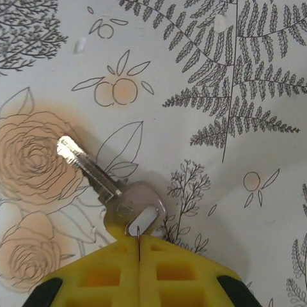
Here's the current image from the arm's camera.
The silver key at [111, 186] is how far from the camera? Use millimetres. 100 mm or so.
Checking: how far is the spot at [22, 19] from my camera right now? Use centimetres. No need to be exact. That's 9 cm.
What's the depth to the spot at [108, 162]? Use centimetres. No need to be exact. 10 cm, roughly.
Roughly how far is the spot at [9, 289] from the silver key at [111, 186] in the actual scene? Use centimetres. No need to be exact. Roughly 6 cm in a straight line.
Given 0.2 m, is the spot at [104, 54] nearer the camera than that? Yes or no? yes
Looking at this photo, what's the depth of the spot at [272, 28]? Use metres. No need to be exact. 0.11 m, roughly.
